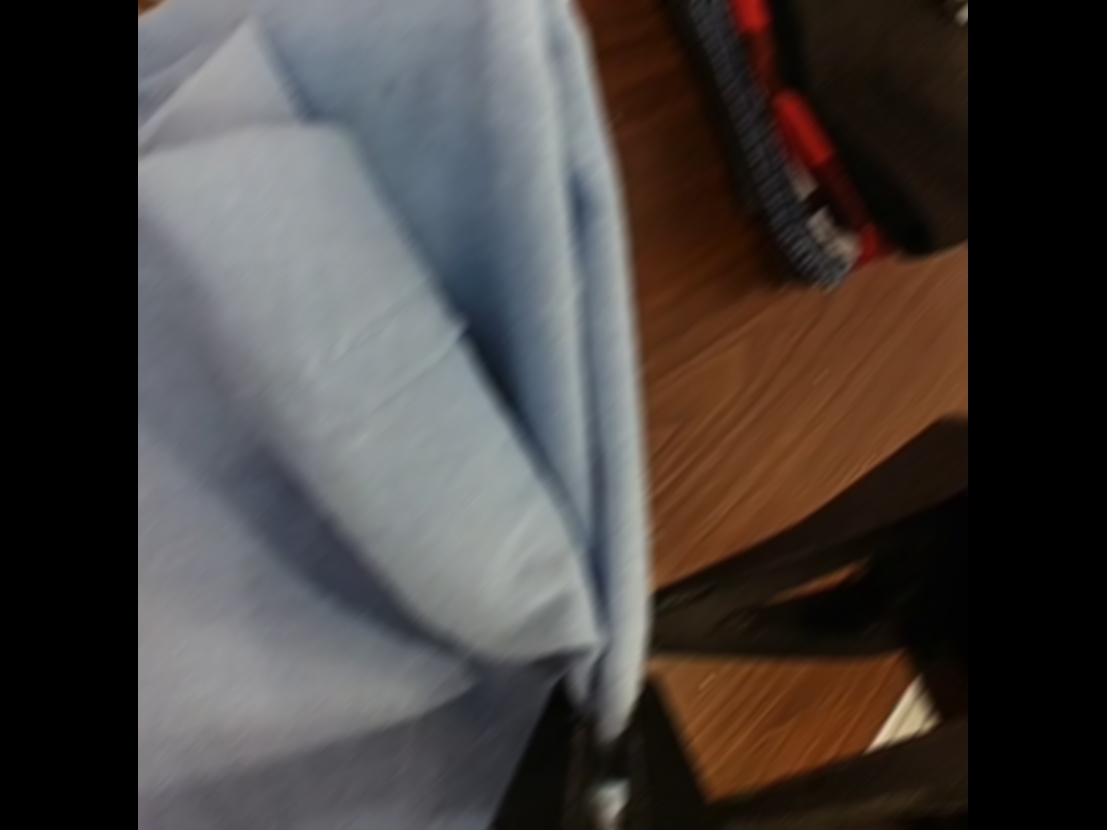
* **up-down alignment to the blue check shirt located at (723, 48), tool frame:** up: 7.4 cm
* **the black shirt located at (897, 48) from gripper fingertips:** 33.5 cm
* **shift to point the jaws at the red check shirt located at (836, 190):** right: 10.6 cm, up: 1.3 cm
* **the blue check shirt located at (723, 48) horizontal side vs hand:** right
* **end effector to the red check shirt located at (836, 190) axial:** 26.0 cm
